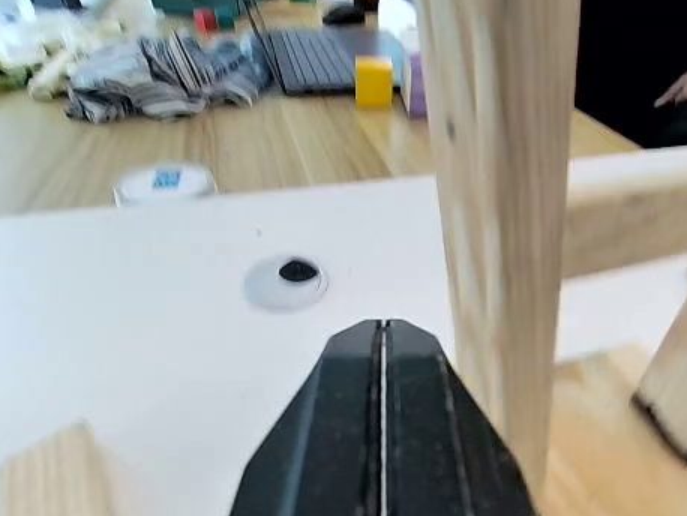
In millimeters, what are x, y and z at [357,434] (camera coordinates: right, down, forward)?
(2, 24, 61)

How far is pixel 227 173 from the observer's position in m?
0.465

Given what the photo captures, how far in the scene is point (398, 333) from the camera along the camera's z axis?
83 mm

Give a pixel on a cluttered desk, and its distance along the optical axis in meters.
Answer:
[21, 143], 0.504 meters

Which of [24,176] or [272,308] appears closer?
[272,308]

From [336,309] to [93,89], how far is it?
458mm

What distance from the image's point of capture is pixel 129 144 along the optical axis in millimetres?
510

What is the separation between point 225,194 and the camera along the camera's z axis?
43.4 centimetres

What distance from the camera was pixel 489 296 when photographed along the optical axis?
10.3 cm

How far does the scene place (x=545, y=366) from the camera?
0.116m

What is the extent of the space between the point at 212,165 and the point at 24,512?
1.135 ft

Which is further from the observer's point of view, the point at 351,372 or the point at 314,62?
the point at 314,62

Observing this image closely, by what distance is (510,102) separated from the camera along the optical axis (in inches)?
3.21

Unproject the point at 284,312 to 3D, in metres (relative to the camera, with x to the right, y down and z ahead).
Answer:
(-0.038, 0.036, 0.294)

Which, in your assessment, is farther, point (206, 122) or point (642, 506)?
point (206, 122)

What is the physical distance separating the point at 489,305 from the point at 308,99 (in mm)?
562

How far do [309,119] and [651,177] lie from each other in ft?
1.623

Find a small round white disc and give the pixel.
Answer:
(285, 282)

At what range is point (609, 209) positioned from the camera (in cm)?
10.7
